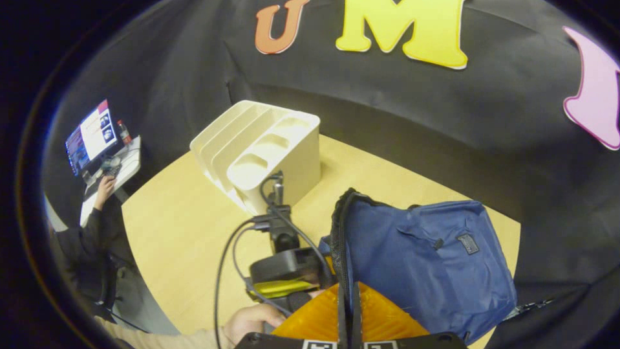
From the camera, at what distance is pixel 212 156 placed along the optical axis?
604 mm

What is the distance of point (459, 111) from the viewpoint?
1.155 ft

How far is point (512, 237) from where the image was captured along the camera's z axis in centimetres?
31.1

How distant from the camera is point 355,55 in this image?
0.49 metres

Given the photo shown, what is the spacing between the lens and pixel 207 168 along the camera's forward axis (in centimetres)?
62.6

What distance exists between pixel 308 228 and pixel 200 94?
995 millimetres

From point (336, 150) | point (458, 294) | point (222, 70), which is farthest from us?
point (222, 70)

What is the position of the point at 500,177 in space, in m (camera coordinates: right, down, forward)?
(0.418, -0.018, 0.335)

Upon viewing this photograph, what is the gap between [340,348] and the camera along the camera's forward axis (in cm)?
5.5

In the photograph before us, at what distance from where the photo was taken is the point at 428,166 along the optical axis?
0.50 metres

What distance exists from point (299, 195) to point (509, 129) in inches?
19.85

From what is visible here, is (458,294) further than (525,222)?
No

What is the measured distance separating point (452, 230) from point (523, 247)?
0.30 meters

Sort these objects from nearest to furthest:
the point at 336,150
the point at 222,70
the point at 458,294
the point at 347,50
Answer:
the point at 458,294
the point at 347,50
the point at 336,150
the point at 222,70

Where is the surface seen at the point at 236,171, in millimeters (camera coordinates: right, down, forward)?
(-160, -13, 445)

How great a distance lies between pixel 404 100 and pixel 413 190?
0.848 ft

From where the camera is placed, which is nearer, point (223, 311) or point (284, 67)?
point (223, 311)

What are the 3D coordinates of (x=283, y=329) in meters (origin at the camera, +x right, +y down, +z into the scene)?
(-0.016, 0.079, 0.073)

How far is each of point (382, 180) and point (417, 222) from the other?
0.23 m

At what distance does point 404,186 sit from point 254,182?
0.37m

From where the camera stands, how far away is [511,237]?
12.21 inches

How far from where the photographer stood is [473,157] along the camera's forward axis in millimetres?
374

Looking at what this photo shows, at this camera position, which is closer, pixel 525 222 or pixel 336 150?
pixel 525 222
